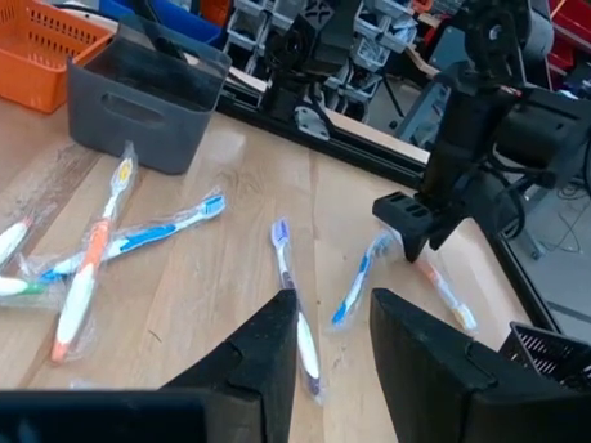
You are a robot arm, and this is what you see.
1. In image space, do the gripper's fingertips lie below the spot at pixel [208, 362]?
No.
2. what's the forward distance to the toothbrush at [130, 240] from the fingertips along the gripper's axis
About 22.3 centimeters.
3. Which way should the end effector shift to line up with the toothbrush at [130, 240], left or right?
Left, as far as I can tell.
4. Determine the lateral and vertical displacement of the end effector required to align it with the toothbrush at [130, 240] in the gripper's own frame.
It's 14.5 centimeters left and 6.9 centimeters down.
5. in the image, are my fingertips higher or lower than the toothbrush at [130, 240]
In the image, the fingertips appear lower than the toothbrush at [130, 240].
